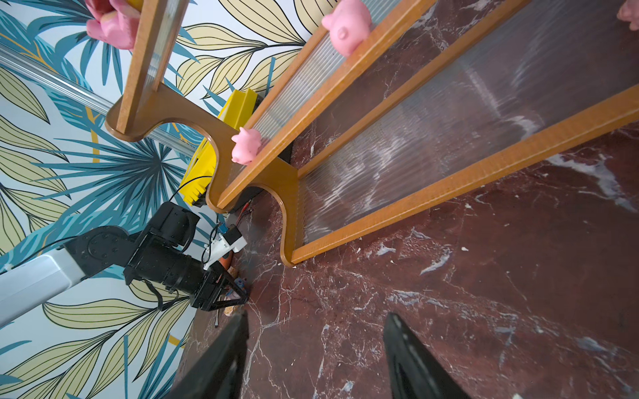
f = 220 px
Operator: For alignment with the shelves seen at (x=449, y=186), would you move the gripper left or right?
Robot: Right
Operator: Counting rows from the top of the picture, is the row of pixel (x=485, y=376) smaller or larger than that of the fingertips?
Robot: Larger
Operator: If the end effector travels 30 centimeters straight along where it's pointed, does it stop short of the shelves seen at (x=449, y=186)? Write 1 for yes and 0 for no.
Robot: 0
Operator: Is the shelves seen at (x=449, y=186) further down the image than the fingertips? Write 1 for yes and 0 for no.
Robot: 0
